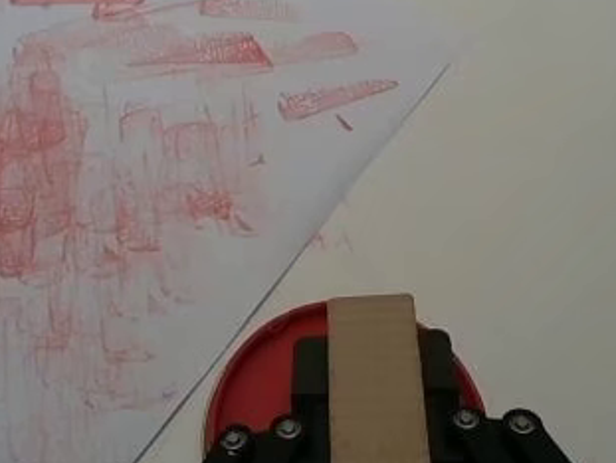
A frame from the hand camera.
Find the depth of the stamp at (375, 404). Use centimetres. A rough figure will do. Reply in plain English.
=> The distance from the camera to the stamp at (375, 404) is 15 centimetres.
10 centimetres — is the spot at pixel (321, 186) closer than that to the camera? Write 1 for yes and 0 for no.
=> 0
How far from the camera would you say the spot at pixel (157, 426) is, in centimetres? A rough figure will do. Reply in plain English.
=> The spot at pixel (157, 426) sits 19 centimetres from the camera.
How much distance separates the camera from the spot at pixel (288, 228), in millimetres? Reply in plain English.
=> Along the camera's viewing axis, the spot at pixel (288, 228) is 225 millimetres out.
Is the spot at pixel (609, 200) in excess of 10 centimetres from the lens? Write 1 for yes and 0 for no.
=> 1
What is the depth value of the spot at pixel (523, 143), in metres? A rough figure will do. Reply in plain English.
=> Seen from the camera, the spot at pixel (523, 143) lies at a depth of 0.25 metres.
